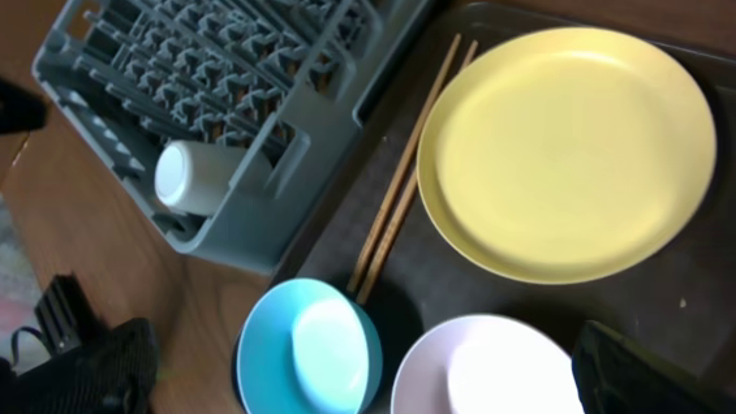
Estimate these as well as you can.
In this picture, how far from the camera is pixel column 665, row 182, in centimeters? I'd estimate 26.6 cm.
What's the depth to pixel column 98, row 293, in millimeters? Estimated at 532 mm.
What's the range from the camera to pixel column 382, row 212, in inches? Depth: 14.1 in.
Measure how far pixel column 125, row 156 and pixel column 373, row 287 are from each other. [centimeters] 30.0 cm
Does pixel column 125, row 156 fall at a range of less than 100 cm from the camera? Yep.
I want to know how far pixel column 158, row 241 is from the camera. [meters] That's 0.499 m.
